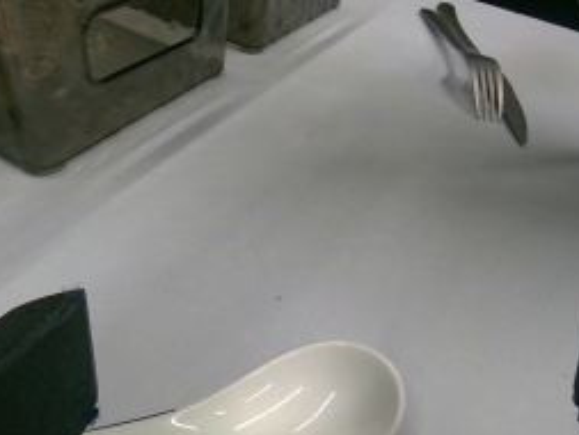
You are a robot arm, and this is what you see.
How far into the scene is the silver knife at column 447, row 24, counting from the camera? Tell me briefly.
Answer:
About 422 millimetres.
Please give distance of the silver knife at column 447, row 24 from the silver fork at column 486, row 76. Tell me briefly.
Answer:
I get 115 millimetres.
